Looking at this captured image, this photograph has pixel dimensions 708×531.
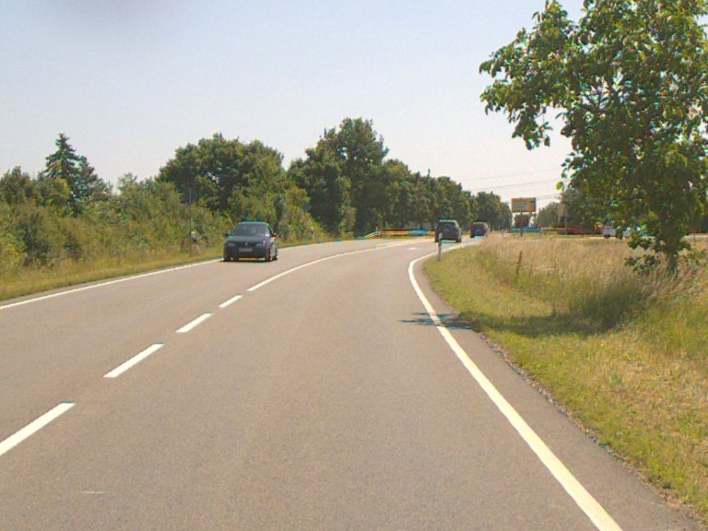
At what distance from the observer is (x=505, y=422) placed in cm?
1144

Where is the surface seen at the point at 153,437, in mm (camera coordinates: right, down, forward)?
(-1393, 1141, 10416)

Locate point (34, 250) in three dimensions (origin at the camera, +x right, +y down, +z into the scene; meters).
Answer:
(-9.83, -0.44, 46.00)

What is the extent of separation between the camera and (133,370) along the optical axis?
15063 mm

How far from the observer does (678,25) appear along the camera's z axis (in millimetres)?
22379

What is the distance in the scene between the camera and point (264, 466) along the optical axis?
9382mm

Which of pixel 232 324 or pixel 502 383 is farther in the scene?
pixel 232 324

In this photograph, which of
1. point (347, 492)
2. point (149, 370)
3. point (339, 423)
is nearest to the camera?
point (347, 492)

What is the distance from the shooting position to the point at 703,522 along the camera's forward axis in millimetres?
7823

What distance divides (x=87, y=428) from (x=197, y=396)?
2.10 metres

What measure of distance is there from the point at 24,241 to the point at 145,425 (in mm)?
35260

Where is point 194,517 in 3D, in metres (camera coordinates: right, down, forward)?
(-0.83, 1.25, 7.80)

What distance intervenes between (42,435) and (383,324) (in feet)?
38.7

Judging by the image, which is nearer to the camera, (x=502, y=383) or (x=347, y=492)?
(x=347, y=492)

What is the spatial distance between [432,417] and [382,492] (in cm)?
337

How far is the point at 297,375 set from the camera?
14776mm

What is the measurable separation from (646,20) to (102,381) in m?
12.1

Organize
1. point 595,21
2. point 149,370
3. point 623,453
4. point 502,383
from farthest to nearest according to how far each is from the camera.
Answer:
point 595,21 → point 149,370 → point 502,383 → point 623,453

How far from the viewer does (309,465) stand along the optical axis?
369 inches

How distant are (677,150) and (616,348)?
16.1 ft

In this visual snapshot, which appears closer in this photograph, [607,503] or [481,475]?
[607,503]

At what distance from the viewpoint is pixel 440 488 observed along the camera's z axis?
8.65 m

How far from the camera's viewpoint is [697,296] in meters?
19.2
